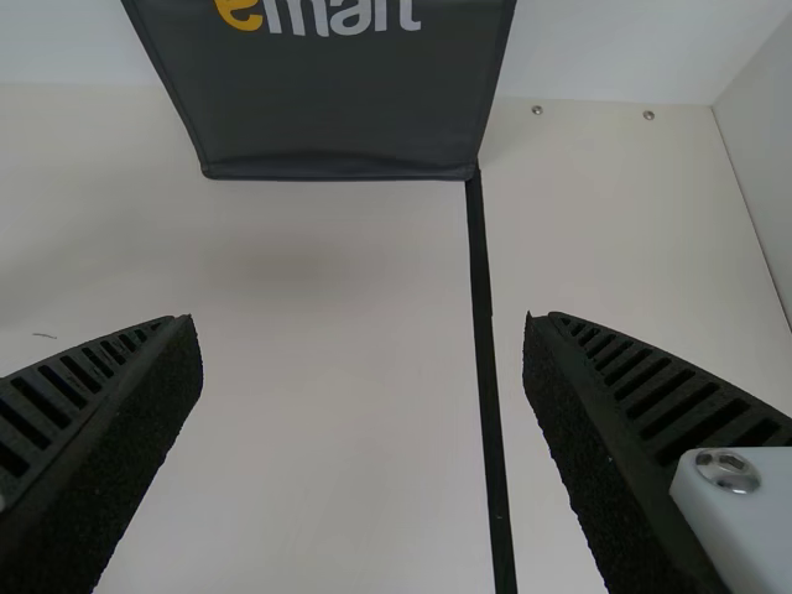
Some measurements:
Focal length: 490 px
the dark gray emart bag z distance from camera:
41.5 cm
